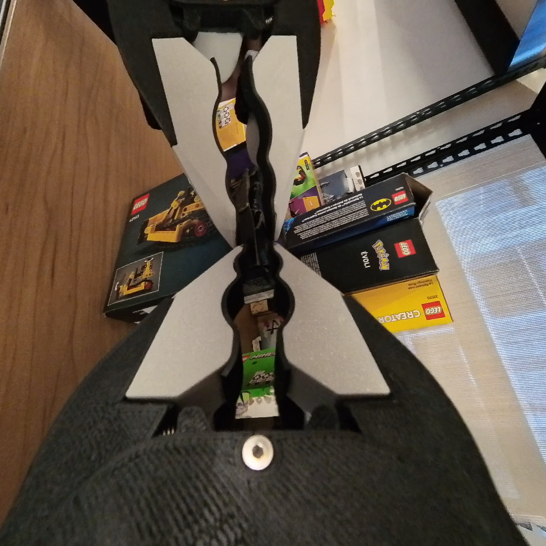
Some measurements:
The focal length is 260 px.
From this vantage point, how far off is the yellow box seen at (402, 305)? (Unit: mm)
Roughly 346 millimeters from the viewpoint.
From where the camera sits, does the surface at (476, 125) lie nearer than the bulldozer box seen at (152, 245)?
no
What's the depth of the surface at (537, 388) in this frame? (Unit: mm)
I'd say 499 millimeters.
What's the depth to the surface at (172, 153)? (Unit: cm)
The camera is 34.1 centimeters from the surface at (172, 153).
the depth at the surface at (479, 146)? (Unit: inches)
I'd estimate 23.0 inches.
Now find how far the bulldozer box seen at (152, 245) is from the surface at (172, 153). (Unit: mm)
They're about 196 millimeters apart.
